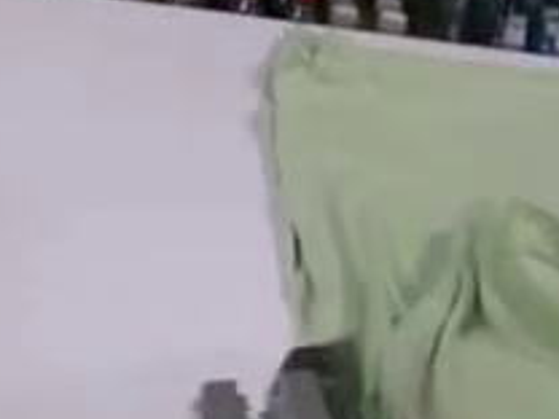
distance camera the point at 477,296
0.305 m or so.
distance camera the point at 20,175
0.352 m or so.
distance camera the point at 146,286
0.306 m or so.
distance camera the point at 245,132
0.401 m or so.
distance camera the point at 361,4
1.331 m or so.
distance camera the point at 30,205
0.338 m or so.
